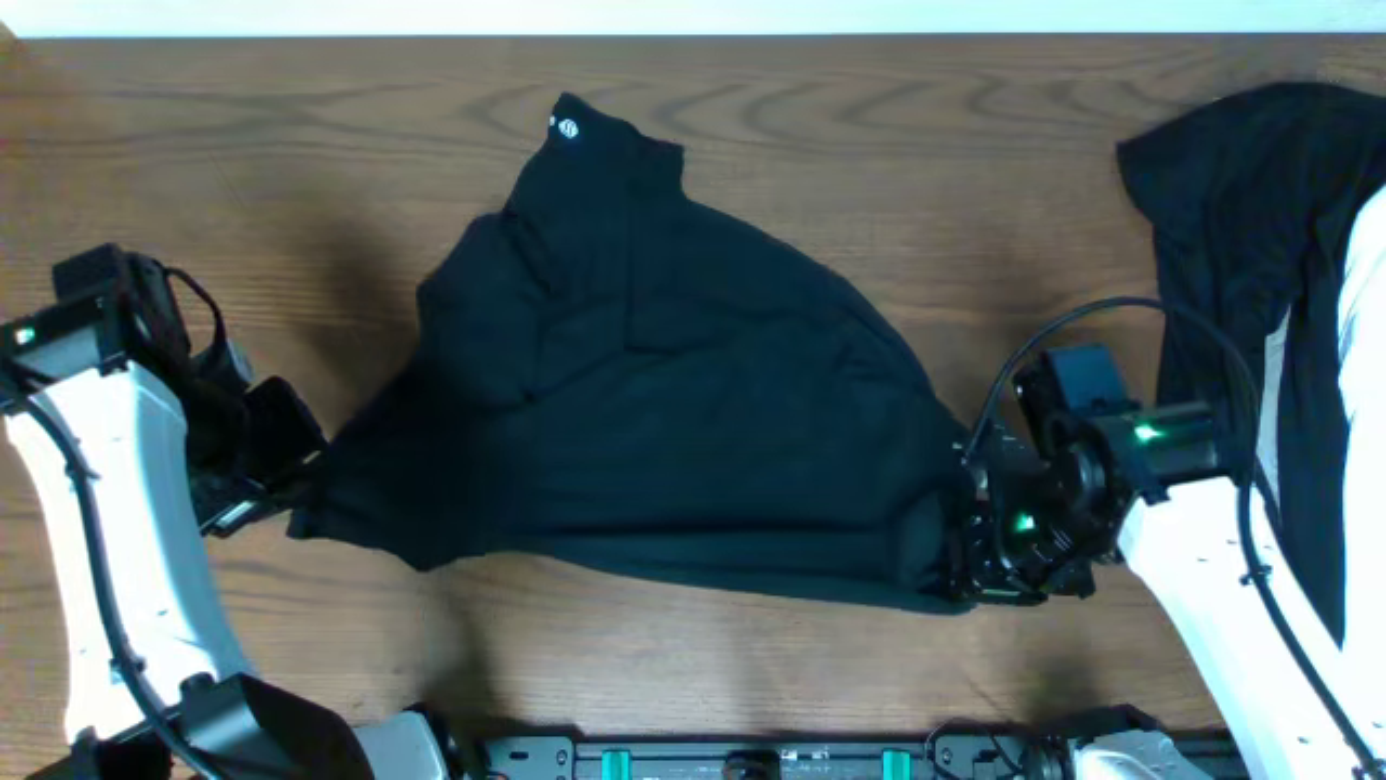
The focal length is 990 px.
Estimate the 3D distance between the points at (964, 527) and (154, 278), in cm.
54.9
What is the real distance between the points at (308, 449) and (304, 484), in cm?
3.6
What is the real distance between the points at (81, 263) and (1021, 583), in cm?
62.6
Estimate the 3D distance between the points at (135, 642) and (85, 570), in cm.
4.4
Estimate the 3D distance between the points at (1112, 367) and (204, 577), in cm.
53.0
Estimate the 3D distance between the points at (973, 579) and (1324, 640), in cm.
23.3
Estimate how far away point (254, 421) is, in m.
0.634
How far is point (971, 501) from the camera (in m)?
0.697
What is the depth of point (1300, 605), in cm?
47.2
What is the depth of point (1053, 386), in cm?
63.9
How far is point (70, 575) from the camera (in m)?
0.432
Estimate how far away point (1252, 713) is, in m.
0.460
